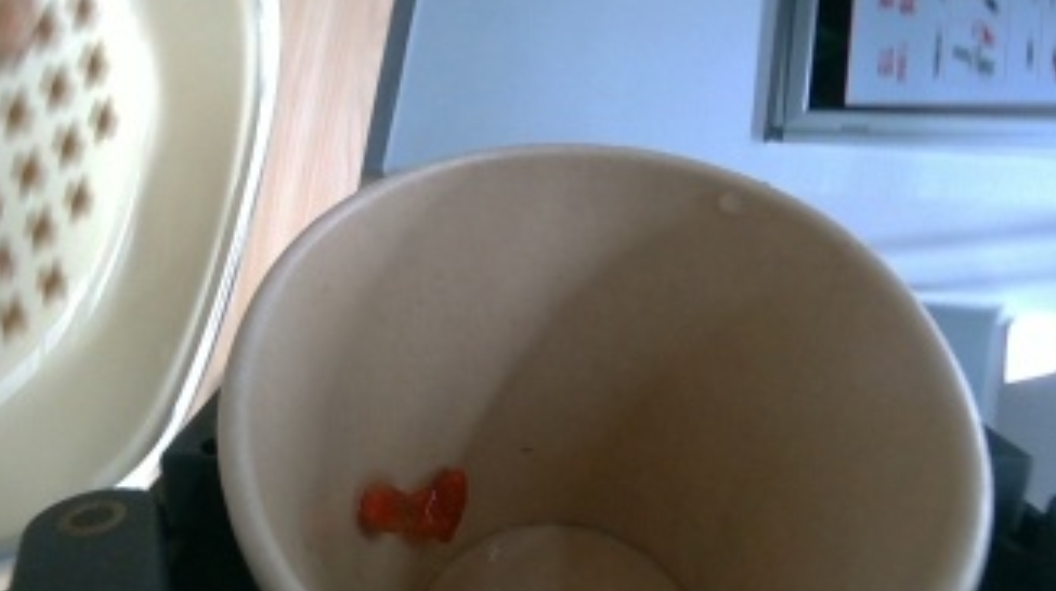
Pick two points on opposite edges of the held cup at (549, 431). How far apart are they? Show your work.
True size: about 7.4 cm
Edge pixels: (219, 431), (979, 431)
Apparent size = 979 - 219 = 760 px
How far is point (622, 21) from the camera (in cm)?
152.0
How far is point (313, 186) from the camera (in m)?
0.423
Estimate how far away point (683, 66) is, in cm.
147.3
